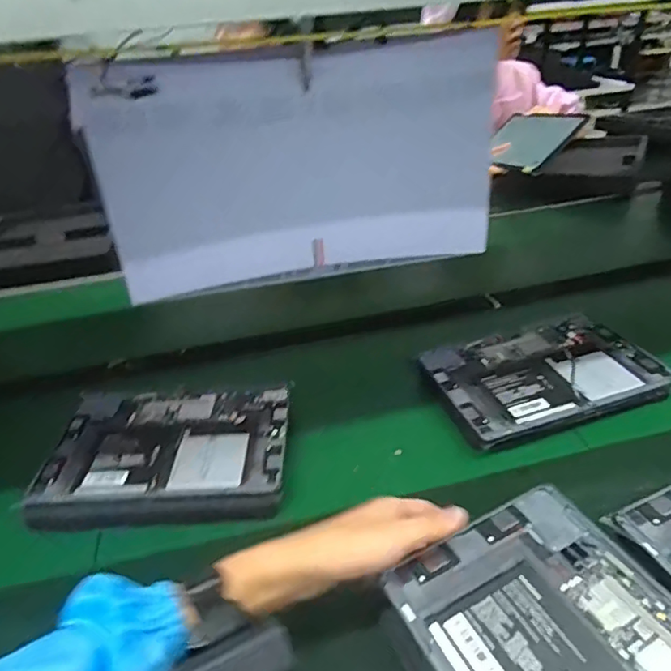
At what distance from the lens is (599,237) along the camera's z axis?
131.6 cm

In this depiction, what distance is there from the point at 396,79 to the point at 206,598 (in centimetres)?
57.5

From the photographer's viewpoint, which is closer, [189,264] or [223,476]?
[223,476]

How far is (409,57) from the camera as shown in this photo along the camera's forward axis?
2.074ft

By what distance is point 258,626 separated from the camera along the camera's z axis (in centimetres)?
32.6

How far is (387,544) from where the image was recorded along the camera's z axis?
382 millimetres

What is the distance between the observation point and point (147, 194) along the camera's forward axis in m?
0.634

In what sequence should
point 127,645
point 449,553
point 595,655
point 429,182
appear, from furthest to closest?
point 429,182, point 449,553, point 595,655, point 127,645

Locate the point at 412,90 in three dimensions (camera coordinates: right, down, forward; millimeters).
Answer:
(93, -296, 656)

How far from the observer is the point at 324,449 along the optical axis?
0.579 metres

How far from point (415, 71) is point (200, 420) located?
48.0cm

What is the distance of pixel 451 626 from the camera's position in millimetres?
365

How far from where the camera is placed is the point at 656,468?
0.550m

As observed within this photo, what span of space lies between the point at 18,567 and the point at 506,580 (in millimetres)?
446

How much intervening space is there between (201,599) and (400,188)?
55.2 cm

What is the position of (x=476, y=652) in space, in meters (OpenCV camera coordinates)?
(0.091, 0.205, 0.350)

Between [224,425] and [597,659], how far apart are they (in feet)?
1.329

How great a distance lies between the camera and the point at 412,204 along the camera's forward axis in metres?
0.736

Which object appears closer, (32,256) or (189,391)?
(189,391)

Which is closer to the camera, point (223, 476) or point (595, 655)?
point (595, 655)

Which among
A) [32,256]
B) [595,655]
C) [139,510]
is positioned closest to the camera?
[595,655]

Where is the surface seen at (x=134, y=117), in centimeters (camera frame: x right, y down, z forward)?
(-21.5, -23.3, 58.1)

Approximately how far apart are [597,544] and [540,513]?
4.4cm
